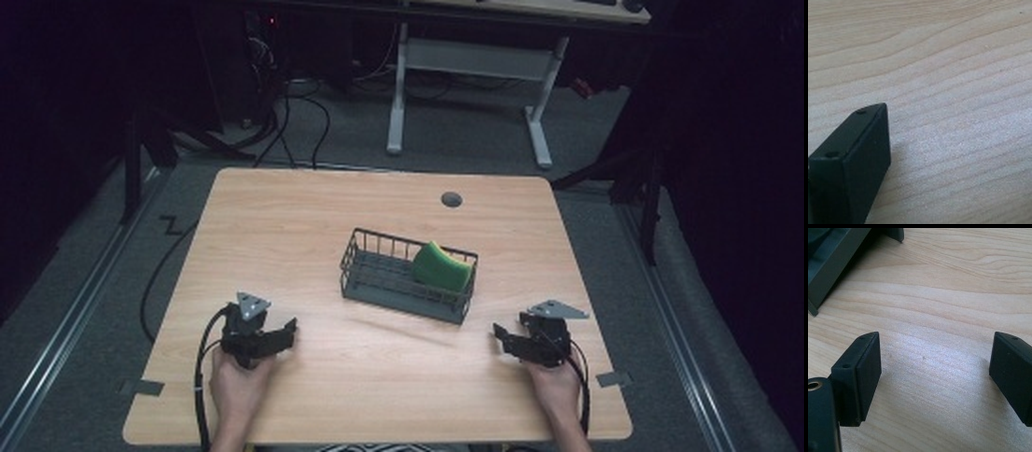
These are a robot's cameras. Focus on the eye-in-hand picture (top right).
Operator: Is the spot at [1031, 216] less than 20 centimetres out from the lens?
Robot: yes
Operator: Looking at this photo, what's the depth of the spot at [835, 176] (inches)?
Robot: 2.7 inches
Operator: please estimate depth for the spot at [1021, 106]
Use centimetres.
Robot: 11.7 centimetres
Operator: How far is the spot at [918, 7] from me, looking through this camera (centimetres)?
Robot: 14.9 centimetres
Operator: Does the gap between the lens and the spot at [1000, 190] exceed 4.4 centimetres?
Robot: yes
